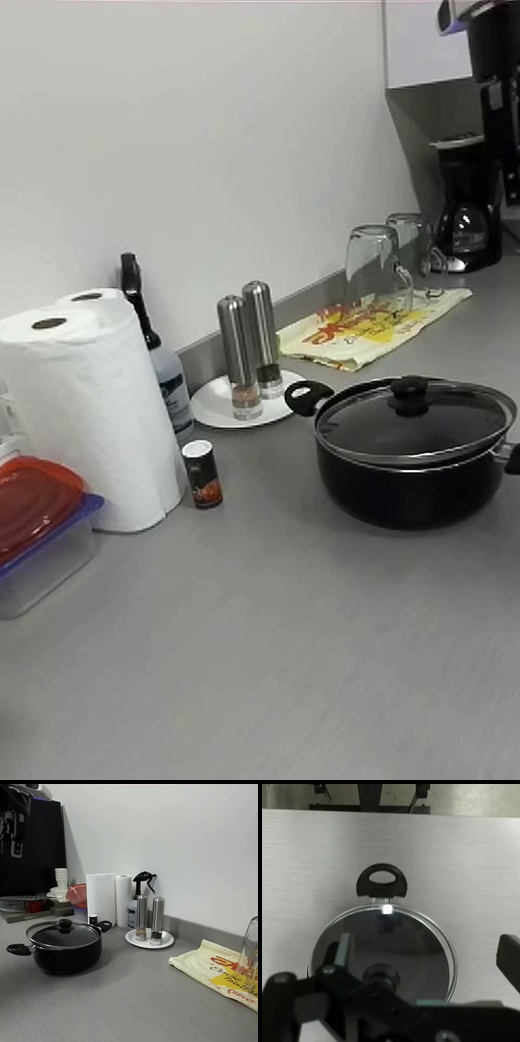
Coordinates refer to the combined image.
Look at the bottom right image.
Input: Need to know if pixel (437, 810) is further from the camera than the lid at (407, 938). Reply YES or NO.
Output: YES
Input: Farther one, pixel (262, 796) or pixel (277, 906)? Reply in plain English.
Output: Looking at pixel (262, 796) and pixel (277, 906), the one further back is pixel (262, 796).
Input: Range to pixel (416, 959)? Reply in plain English.
Output: The depth of pixel (416, 959) is 44.7 centimeters.
Input: Which of pixel (428, 903) and pixel (343, 923) is at the front, depth-wise? Reply in plain English.
Output: Between pixel (428, 903) and pixel (343, 923), the one that comes first in depth is pixel (343, 923).
Input: Depth of pixel (413, 984) from the viewer? Reply in plain English.
Output: Measured from the camera, pixel (413, 984) is 45.5 centimeters away.
Input: How far is the lid at (407, 938) from pixel (428, 903)? Reply in plain English.
Output: Going straight from the lid at (407, 938) to pixel (428, 903) covers 13.0 centimeters.
Input: If you measured straight from pixel (343, 923) to pixel (277, 906) with a ruler, what would you get? Reply in plain English.
Output: Between pixel (343, 923) and pixel (277, 906), the distance is 18.1 centimeters.
